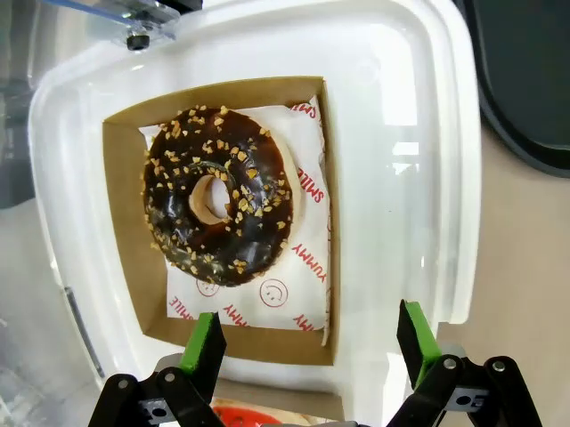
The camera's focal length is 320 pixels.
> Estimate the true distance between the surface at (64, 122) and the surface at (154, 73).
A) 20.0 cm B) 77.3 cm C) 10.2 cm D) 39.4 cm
C
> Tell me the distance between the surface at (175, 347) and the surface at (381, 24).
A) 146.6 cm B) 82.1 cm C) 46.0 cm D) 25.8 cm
D
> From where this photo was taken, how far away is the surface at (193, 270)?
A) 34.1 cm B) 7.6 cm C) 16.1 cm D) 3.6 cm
C
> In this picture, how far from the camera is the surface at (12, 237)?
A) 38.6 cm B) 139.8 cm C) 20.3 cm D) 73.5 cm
C
